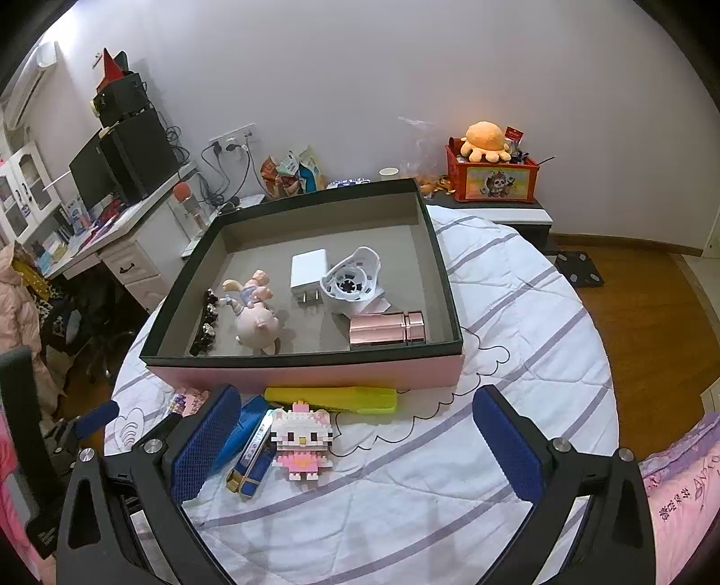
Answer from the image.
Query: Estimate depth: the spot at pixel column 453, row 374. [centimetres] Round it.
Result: I'd estimate 18 centimetres.
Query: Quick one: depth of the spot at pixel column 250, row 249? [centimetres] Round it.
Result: 37 centimetres, roughly.
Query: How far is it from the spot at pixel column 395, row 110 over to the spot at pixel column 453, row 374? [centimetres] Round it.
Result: About 106 centimetres.
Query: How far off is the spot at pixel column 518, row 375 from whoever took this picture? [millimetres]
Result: The spot at pixel column 518, row 375 sits about 187 millimetres away.
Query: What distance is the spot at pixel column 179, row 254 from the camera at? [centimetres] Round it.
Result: About 101 centimetres.
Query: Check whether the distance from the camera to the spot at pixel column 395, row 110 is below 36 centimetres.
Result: no
